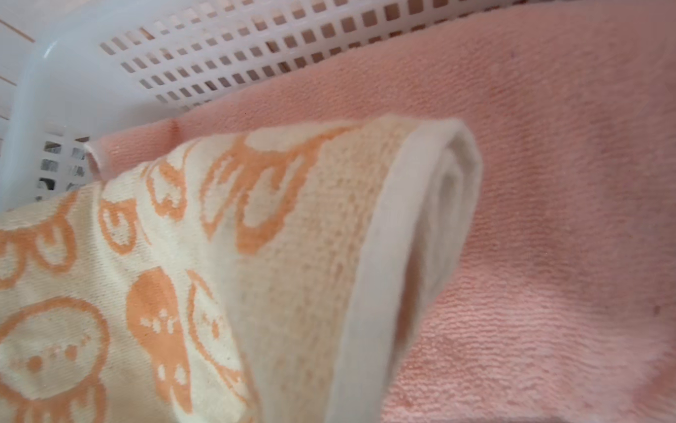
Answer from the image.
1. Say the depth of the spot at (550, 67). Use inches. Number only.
4.6
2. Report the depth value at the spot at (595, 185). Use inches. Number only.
4.4
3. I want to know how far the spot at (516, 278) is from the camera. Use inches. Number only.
5.1
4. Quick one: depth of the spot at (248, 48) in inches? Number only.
6.9
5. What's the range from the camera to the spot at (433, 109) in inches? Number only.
5.4
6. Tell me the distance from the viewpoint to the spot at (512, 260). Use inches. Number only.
5.0
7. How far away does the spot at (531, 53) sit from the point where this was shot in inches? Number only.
4.7
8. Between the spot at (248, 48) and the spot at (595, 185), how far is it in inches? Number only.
6.5
